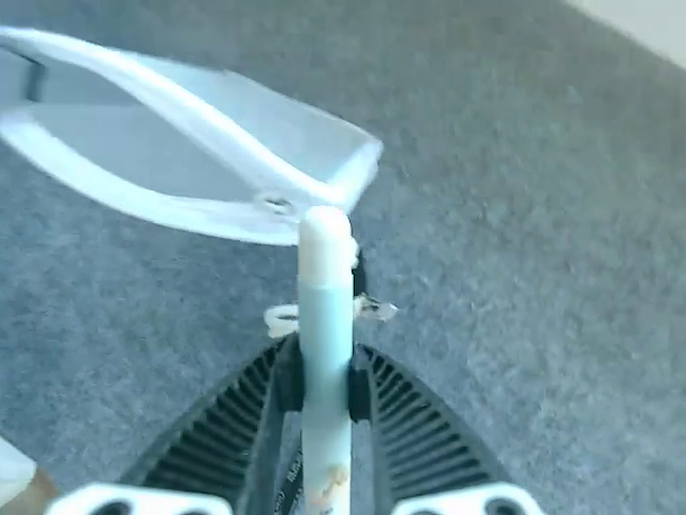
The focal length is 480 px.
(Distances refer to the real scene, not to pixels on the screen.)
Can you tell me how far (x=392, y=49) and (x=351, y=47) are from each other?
0.033 metres

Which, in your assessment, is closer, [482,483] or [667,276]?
[482,483]

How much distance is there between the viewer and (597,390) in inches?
11.42

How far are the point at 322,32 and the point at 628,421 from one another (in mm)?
349

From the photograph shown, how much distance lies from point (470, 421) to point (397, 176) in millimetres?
168

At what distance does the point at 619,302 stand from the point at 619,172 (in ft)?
0.329

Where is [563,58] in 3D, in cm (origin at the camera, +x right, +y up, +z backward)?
(16.6, 16.0, -38.9)

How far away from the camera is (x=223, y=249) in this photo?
0.314 metres

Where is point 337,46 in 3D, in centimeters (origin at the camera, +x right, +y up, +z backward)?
(-1.5, 16.7, -38.4)

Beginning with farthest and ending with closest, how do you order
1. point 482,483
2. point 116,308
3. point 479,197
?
point 479,197
point 116,308
point 482,483

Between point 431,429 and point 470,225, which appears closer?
point 431,429

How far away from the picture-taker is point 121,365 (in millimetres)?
283

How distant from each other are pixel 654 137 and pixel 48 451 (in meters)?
0.449

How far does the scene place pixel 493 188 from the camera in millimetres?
341

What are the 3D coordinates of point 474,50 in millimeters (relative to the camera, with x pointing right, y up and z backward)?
(95, 166, -388)

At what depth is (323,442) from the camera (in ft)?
0.427

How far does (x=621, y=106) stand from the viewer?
1.227 ft

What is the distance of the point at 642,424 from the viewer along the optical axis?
283 mm

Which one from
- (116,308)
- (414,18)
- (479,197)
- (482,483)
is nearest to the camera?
(482,483)

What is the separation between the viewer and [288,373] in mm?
117

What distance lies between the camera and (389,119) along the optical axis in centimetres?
36.0

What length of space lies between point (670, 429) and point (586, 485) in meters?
0.063

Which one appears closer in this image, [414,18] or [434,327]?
[434,327]
